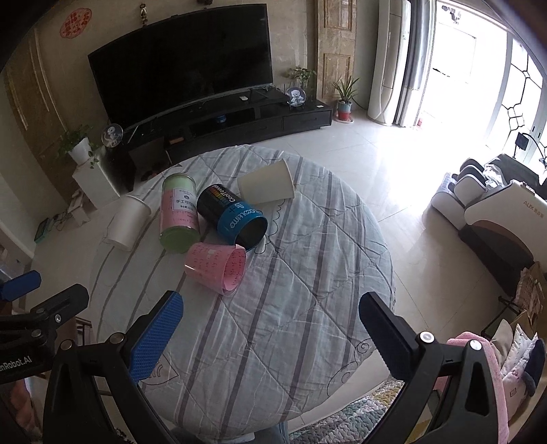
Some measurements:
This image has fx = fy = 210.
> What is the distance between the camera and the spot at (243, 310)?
The camera is 0.273 metres from the spot at (243, 310).
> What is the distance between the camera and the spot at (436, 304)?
The camera is 0.879 metres from the spot at (436, 304).
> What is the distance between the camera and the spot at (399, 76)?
The camera is 1.513 metres from the spot at (399, 76).
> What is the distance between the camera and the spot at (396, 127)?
The camera is 2.024 metres from the spot at (396, 127).
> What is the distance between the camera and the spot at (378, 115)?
The camera is 2.003 metres from the spot at (378, 115).
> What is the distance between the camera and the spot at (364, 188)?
The camera is 1.390 metres from the spot at (364, 188).
